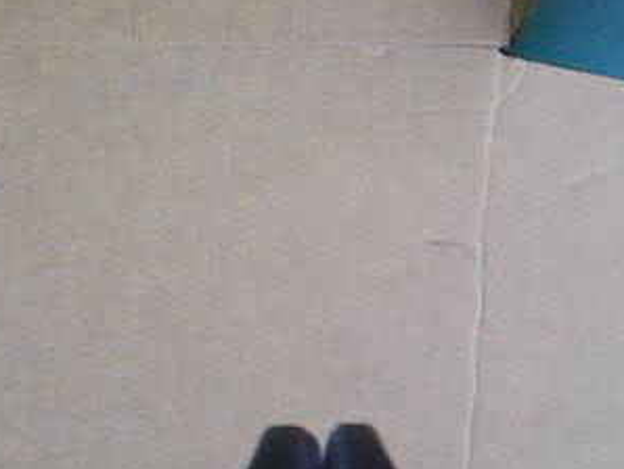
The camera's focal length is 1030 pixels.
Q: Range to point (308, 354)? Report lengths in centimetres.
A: 29.5cm.
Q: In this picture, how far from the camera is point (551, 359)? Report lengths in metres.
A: 0.285m.
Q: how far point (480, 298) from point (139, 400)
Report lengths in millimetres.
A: 102mm.
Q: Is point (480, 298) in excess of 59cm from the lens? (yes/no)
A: No.
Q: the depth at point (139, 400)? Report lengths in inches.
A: 11.6in.
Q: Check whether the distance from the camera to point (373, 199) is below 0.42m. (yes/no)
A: Yes.
